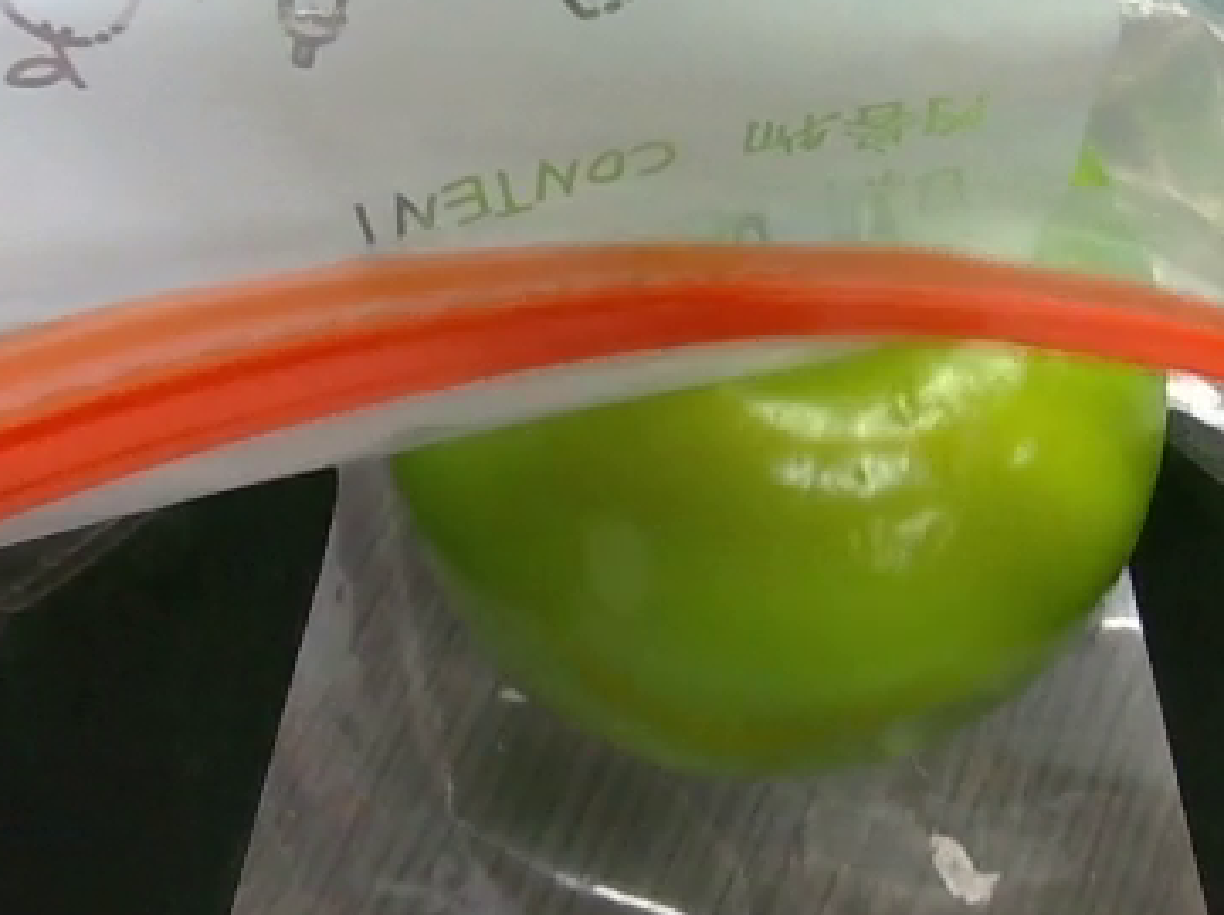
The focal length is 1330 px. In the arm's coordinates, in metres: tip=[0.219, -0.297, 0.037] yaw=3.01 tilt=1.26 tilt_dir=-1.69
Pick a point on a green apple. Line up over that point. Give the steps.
Green apple: at (761, 574)
Where the gripper would land: (723, 424)
Error right in the image ≈ 0.004 m
Error up in the image ≈ -0.025 m
Image right, in the arm's axes = (cos(yaw), sin(yaw)) = (cos(3.01), sin(3.01)) = (-0.991, 0.131)
Image up, in the arm's axes = (-sin(yaw), cos(yaw)) = (-0.131, -0.991)
Move = error right × image right + error up × image up = 0.004 × (-0.991, 0.131) + (-0.025) × (-0.131, -0.991) = (-0.001, 0.025) m
New position = tip + move = (0.219, -0.297) + (-0.001, 0.025) = (0.218, -0.272) m
Distance to move = √((-0.001)² + 0.025²) = 0.025 m
Already lined up (within 0.02 m)? 0.025 ≥ 0.02, so no
